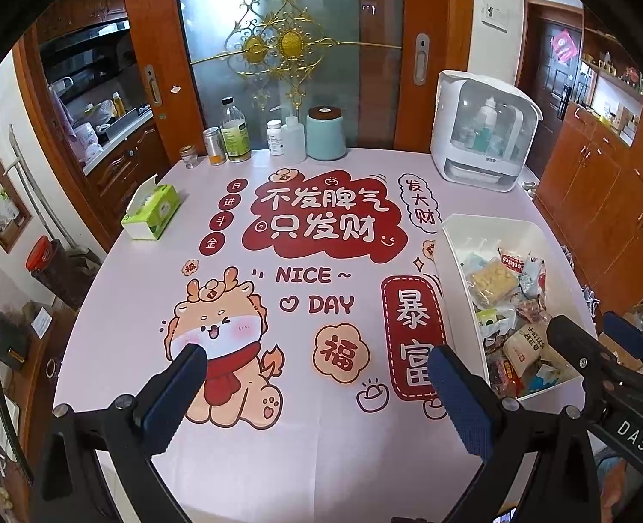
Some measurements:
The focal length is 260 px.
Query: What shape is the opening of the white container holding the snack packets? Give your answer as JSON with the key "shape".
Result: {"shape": "rectangular"}
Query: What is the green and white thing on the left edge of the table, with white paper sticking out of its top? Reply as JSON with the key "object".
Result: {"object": "tissue box"}
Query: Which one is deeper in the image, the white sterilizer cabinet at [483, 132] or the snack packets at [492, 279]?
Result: The white sterilizer cabinet.
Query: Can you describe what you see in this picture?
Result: A table with a pink cloth printed with a cartoon animal and red Chinese lettering holds bottles, a tissue box, a white countertop cabinet and a white container of snack packets, with two dark gripper arms in the foreground and wooden doors and cabinets behind.
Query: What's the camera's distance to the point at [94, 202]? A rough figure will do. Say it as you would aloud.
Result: Nine hundred seventy-three millimetres.
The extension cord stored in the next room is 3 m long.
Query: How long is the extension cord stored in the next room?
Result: 3 m long
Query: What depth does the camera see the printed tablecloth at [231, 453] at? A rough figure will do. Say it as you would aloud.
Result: Two hundred fifty-eight millimetres.
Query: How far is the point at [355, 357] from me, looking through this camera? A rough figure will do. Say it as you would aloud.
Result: Three hundred forty-five millimetres.
